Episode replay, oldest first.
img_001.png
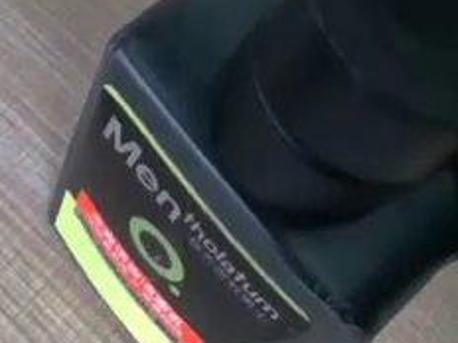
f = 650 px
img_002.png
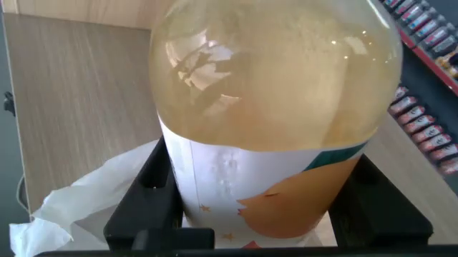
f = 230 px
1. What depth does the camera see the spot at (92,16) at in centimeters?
Around 51 centimetres.
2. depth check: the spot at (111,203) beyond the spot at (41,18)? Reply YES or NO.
NO
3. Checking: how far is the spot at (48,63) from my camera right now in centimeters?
Maybe 41 centimetres.
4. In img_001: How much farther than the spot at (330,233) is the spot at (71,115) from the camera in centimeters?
It's 9 centimetres deeper.
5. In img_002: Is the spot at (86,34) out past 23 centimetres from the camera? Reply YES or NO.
YES
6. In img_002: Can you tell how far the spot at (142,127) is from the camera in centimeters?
That's 43 centimetres.
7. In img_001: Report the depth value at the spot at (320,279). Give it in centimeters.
Estimated at 11 centimetres.
